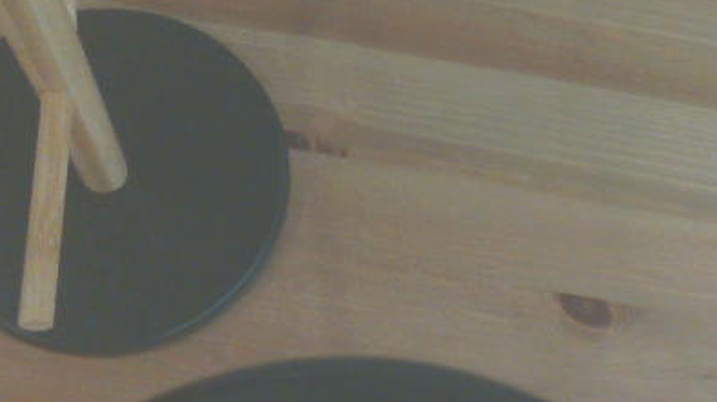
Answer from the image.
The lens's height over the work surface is 49 cm.
